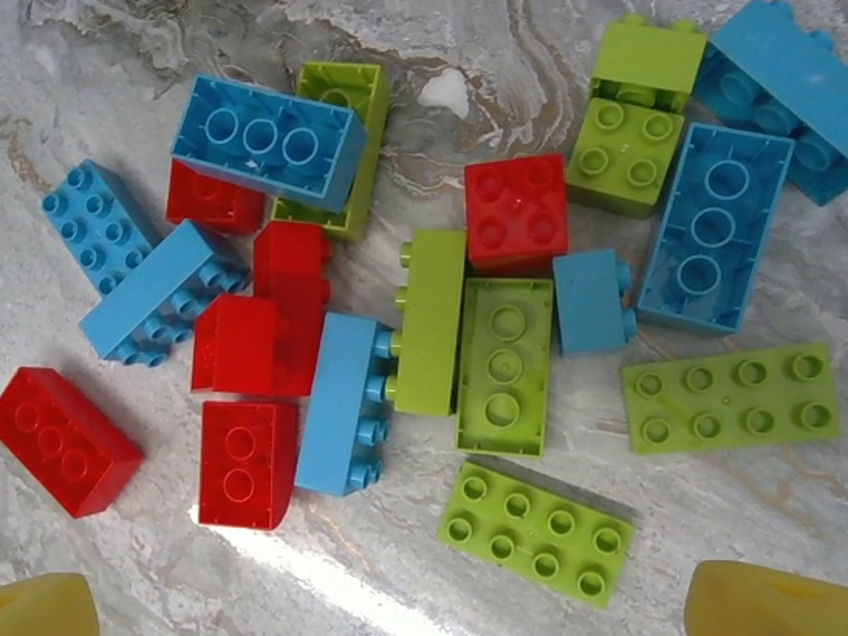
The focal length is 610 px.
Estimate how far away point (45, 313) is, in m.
0.285
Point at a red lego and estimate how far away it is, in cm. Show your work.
Position in the image: (44, 420)
Edges: (6, 386), (117, 494)
Span in pixels = √((117 - 6)² + (494 - 386)²) = 155 px
True span ≈ 6.7 cm
Depth = focal length · true span / span in pixels = 610 · 6.7 / 155 = 26.4 cm
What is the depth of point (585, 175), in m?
0.207
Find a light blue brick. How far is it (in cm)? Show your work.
Position in the image: (283, 146)
Edges: (185, 115), (357, 165)
Span in pixels = √((357 - 185)² + (165 - 115)²) = 179 px
True span ≈ 6.6 cm
Depth = focal length · true span / span in pixels = 610 · 6.6 / 179 = 22.5 cm
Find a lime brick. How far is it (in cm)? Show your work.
Position in the image: (769, 396)
Edges: (725, 354), (736, 447)
Span in pixels = √((736 - 725)² + (447 - 354)²) = 94 px
True span ≈ 3.1 cm
Depth = focal length · true span / span in pixels = 610 · 3.1 / 94 = 20.1 cm
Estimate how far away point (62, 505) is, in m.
0.250
